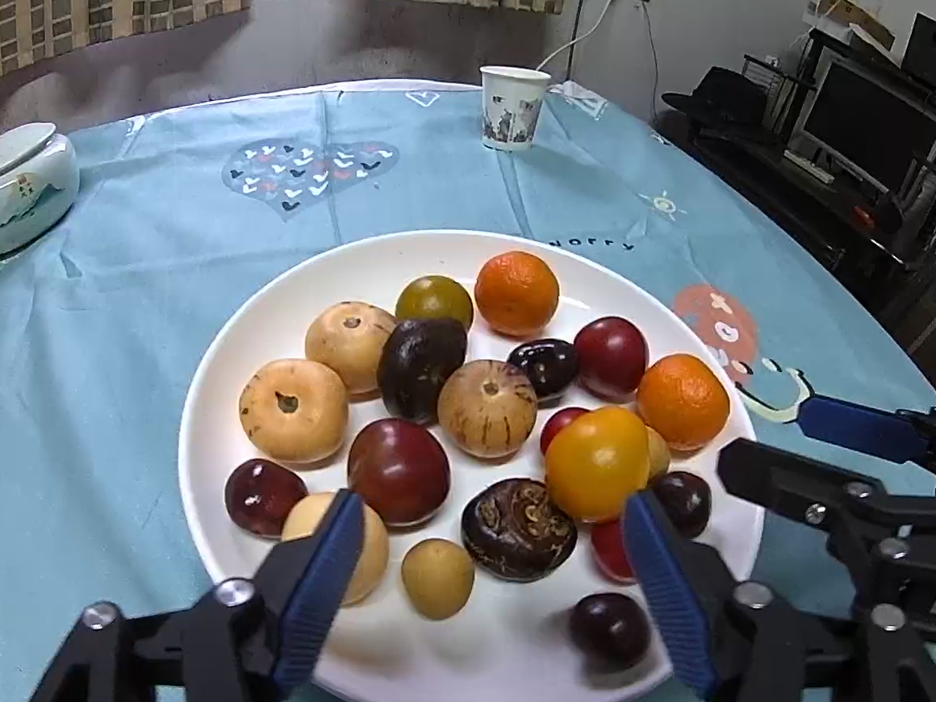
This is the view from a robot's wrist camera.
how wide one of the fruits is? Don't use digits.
forty millimetres
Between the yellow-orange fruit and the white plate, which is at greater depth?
the white plate
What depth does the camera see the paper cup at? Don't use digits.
four hundred forty-one millimetres
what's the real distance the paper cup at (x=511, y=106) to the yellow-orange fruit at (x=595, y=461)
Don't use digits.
four hundred two millimetres
